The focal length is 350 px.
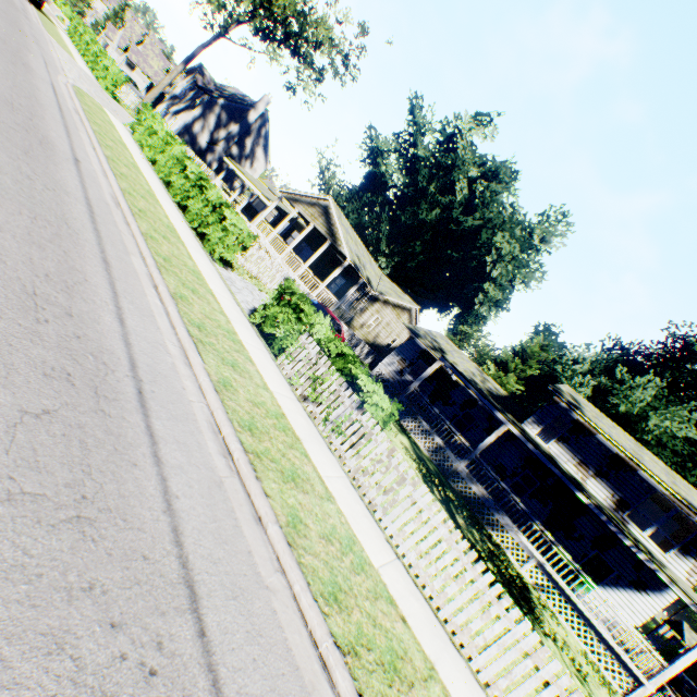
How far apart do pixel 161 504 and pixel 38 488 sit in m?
1.05

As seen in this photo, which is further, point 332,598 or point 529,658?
point 529,658

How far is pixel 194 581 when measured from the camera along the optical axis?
3.13m

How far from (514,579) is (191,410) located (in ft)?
47.2

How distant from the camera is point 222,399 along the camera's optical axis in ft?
18.8

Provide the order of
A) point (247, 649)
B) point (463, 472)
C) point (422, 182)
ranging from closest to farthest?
point (247, 649)
point (463, 472)
point (422, 182)

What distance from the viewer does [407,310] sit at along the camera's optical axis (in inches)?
1237

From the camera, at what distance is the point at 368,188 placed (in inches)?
2398

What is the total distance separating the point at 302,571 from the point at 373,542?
7.79ft

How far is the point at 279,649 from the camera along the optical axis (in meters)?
3.31

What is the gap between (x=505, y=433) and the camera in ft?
73.6

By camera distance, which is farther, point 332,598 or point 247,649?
point 332,598

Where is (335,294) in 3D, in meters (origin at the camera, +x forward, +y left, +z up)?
(28.97, 1.04, 4.48)

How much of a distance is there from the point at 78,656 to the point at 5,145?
8.63 metres

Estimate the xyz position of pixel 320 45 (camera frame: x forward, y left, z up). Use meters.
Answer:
(31.20, 2.49, 27.16)

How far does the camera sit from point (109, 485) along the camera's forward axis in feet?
10.4

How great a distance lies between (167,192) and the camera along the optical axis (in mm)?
15320

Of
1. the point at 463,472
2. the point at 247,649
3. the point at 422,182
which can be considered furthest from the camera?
the point at 422,182

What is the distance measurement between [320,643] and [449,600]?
4.75 metres

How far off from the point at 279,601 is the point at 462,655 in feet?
13.3

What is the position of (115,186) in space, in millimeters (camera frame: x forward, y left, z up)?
(9805, 6542, 4550)

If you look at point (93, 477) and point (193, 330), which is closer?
point (93, 477)

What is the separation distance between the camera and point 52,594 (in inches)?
90.0
